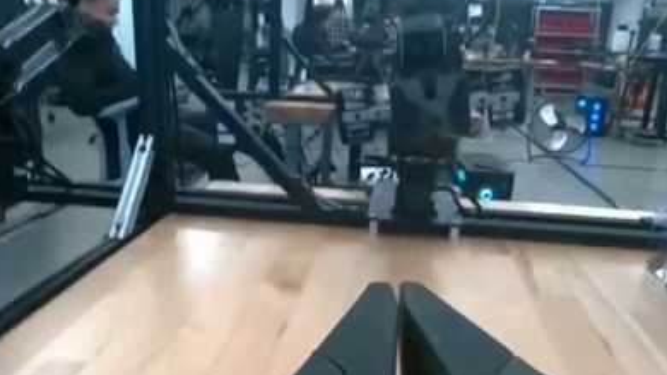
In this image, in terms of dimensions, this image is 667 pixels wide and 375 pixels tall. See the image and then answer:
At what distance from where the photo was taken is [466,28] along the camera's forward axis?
56.8cm

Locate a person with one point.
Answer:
[82, 48]

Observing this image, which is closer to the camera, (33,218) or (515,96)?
(515,96)

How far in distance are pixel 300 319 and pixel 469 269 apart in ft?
0.750

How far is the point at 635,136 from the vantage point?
4.334 metres

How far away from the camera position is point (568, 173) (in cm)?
364.8

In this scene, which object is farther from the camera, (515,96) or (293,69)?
(293,69)

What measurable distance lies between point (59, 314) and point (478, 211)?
53.0 cm

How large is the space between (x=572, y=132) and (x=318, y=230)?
4.082 m

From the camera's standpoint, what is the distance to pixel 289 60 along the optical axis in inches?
93.10

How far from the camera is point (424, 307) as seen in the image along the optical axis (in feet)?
0.302

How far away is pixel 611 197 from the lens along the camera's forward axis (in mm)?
3155

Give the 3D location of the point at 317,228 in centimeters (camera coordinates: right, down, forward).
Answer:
(-2.1, 5.6, 74.8)

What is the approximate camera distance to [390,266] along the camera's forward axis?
637 mm

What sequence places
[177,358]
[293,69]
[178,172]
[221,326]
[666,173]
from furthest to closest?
[666,173] → [293,69] → [178,172] → [221,326] → [177,358]

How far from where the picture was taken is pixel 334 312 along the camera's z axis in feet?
1.704

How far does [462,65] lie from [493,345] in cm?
50.8

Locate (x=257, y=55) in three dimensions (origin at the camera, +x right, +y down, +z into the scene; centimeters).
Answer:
(-30.5, -52.6, 229.1)
